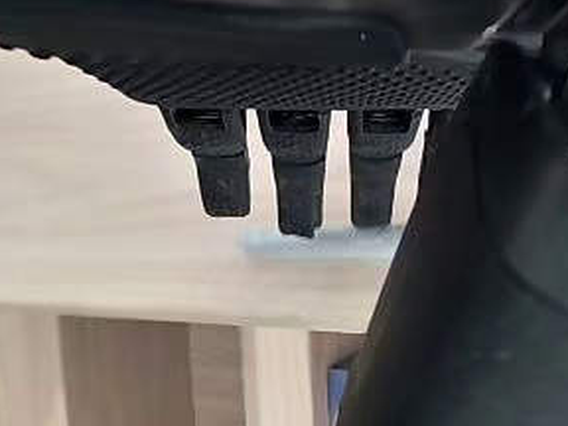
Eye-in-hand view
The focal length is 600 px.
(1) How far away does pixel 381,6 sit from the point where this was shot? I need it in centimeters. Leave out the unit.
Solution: 6.1
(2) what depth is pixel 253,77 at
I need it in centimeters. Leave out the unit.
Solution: 8.8
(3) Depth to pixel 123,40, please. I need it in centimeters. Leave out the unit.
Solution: 7.1
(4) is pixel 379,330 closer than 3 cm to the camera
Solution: No.
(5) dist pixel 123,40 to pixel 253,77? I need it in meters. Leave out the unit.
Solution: 0.022
